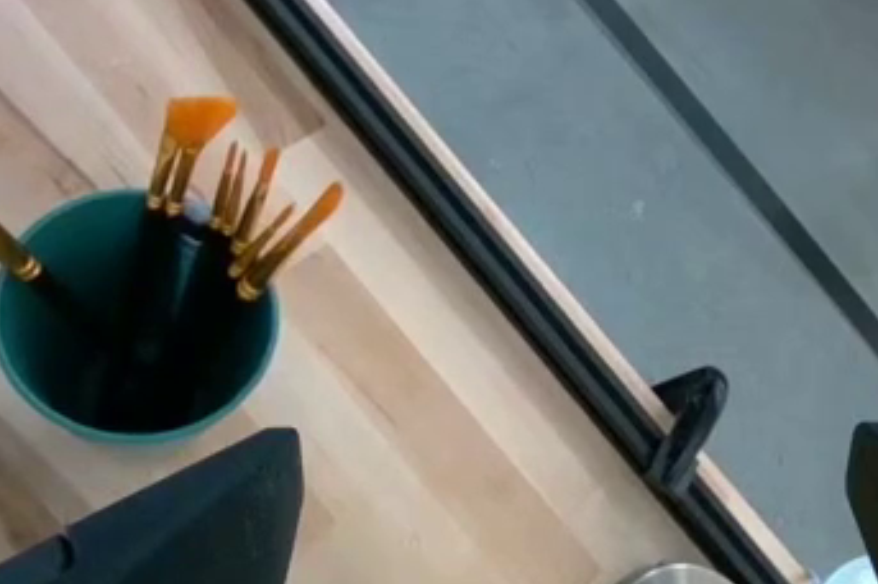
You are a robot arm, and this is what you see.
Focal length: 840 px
### If the gripper traveled in a straight line from the camera to each object, which trip would be longer, the green cup seen at 80,239 or the black frame rail seen at 661,452?
the black frame rail

### Hit the green cup seen at 80,239 sideways toward the nearest side edge of the frame. Which way is that, left or right?
left

### The arm must reach the black frame rail seen at 661,452, starting from the green cup seen at 80,239; which direction across the image is that, left or right?
right

### Which side of the image, left or right, is farther from the black frame rail seen at 661,452?
left

### Pulled directly away from the camera, would the green cup seen at 80,239 lead the way ahead of the black frame rail seen at 661,452?
no

